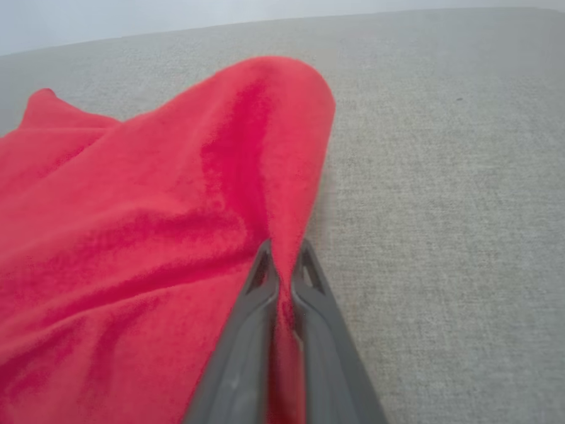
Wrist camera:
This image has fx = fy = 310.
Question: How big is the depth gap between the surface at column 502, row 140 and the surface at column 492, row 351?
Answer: 58 mm

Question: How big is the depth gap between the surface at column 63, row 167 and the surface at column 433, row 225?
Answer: 21 mm

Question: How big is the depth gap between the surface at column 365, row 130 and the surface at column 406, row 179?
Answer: 25 mm

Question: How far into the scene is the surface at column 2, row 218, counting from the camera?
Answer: 147 mm

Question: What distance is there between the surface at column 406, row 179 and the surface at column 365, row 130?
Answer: 42 mm

